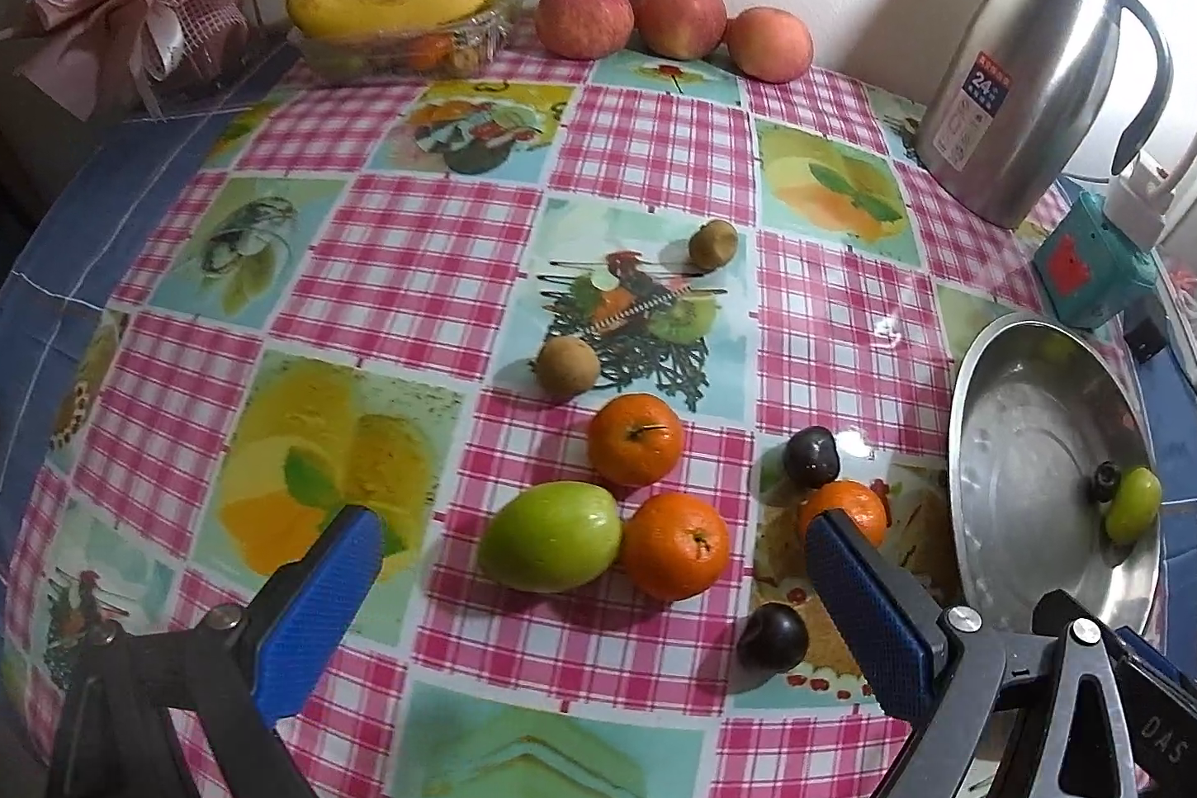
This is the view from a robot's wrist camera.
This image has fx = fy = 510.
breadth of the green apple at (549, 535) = 4.9 centimetres
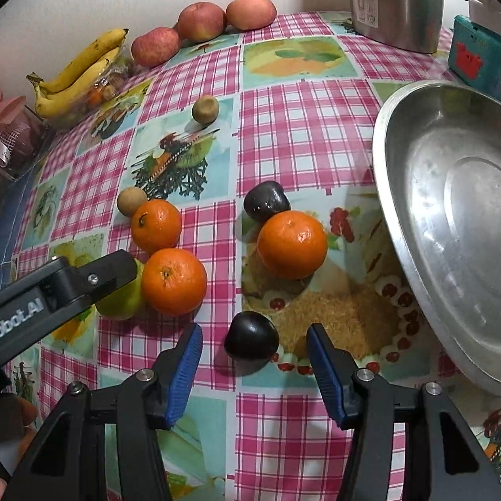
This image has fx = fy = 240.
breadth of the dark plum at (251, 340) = 2.7 centimetres
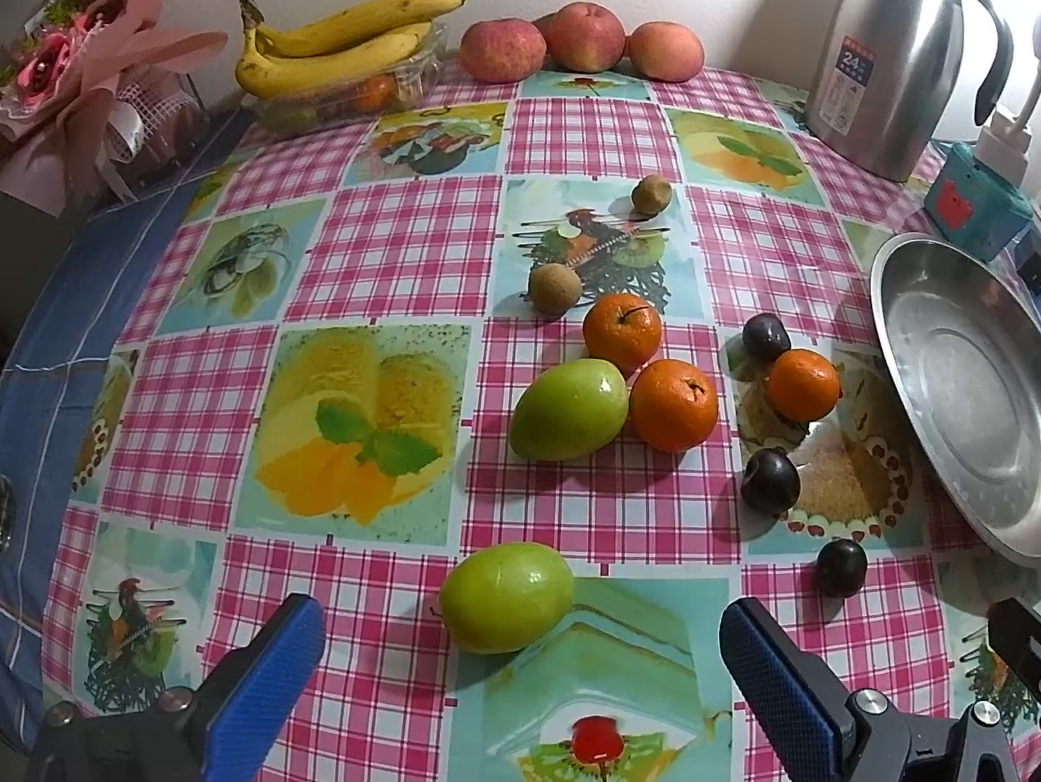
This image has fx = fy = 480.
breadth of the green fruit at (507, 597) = 4.9 centimetres
